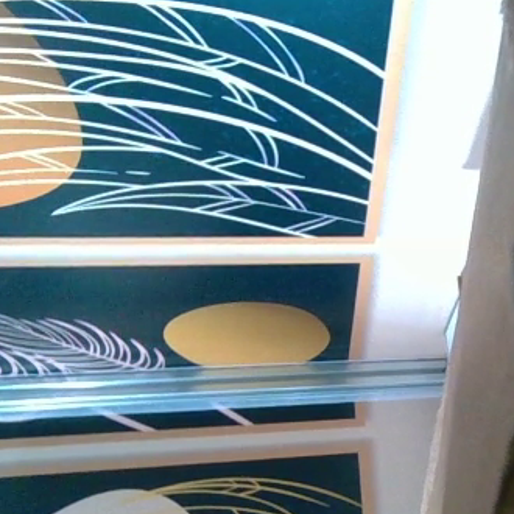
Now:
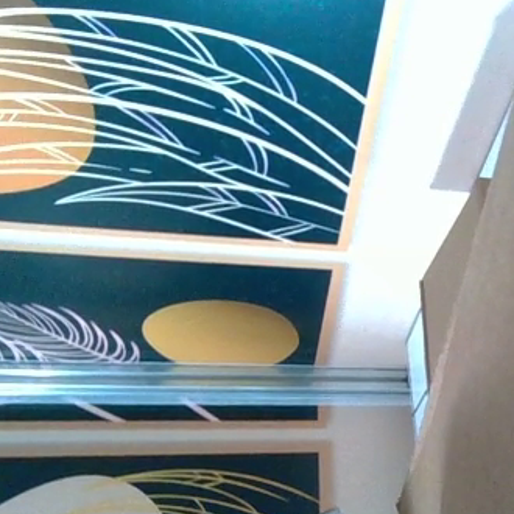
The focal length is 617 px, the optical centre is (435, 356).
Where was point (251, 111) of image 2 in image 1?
[253, 96]
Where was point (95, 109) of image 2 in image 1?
[78, 108]
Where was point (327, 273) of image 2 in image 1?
[355, 266]
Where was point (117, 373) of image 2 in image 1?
[143, 381]
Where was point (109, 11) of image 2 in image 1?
out of view
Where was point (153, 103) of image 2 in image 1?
[142, 96]
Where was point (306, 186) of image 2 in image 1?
[323, 176]
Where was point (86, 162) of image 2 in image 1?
[78, 168]
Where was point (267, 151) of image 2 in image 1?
[276, 141]
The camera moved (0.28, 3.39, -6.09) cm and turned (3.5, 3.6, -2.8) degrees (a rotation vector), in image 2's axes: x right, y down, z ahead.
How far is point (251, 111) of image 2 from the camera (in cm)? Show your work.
Same point in image 1: (253, 96)
Lens distortion: small
With the camera's turn undone = (253, 96) rotated by (-3.5, -3.6, 2.8) degrees = (227, 125)
Parallax in x = 227 − 251 = -24 px
Pixels from centre = 227 − 435 = -208 px
Depth = (focal length × move right − pixels from centre × move ahead) ÷ parallax = (617 × 0.28 − (-208) × (-6.09)) ÷ (-24) = (172.76 − 1266.72) ÷ (-24) = -1093.96 ÷ (-24) = 45.6 cm
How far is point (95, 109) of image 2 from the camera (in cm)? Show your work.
Same point in image 1: (78, 108)
Lens distortion: small
With the camera's turn undone = (78, 108) rotated by (-3.5, -3.6, 2.8) degrees = (46, 124)
Parallax in x = 46 − 95 = -49 px
Pixels from centre = 46 − 435 = -389 px
Depth = (focal length × move right − pixels from centre × move ahead) ÷ parallax = (617 × 0.28 − (-389) × (-6.09)) ÷ (-49) = (172.76 − 2369.01) ÷ (-49) = -2196.25 ÷ (-49) = 44.8 cm
